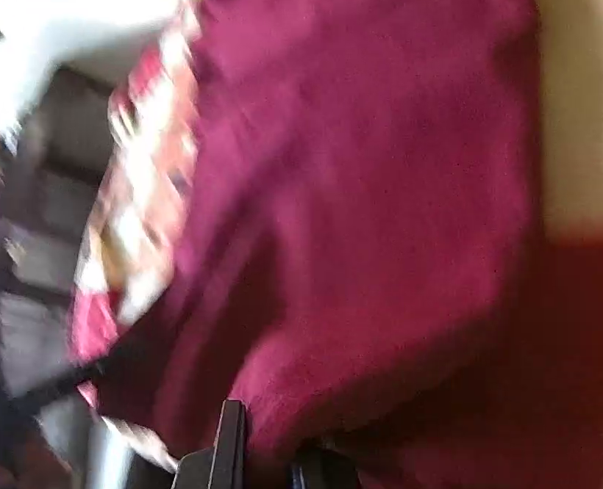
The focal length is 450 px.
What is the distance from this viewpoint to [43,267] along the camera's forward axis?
2115 millimetres

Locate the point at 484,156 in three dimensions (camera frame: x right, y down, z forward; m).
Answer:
(0.080, -0.040, 0.185)

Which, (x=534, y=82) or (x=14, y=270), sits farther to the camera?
(x=14, y=270)

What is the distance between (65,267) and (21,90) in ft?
3.236

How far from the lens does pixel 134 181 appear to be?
0.575 m

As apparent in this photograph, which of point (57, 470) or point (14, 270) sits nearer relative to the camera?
point (57, 470)

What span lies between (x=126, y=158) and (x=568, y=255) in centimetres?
60.3

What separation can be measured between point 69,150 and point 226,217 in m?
2.429

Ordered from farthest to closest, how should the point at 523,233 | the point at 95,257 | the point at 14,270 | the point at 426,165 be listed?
1. the point at 14,270
2. the point at 95,257
3. the point at 426,165
4. the point at 523,233

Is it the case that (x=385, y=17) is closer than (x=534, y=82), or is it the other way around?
(x=534, y=82)

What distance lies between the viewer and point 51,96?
1.713 meters

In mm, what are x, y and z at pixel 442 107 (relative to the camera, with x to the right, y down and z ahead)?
(69, -67, 207)

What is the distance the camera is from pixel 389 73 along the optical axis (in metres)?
0.241

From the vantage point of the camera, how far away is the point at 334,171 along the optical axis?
0.820ft

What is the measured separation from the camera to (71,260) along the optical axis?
2201 mm

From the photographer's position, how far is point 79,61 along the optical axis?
177.7cm

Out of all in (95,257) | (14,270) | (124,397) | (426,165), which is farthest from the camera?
(14,270)

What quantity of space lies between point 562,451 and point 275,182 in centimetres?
22.5

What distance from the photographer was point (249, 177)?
12.15 inches

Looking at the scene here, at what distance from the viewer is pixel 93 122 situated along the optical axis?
83.68 inches

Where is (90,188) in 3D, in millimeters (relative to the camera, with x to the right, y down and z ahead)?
(-1287, -374, 2569)

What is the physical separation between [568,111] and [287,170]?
17.2 cm

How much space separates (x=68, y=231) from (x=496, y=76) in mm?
1720
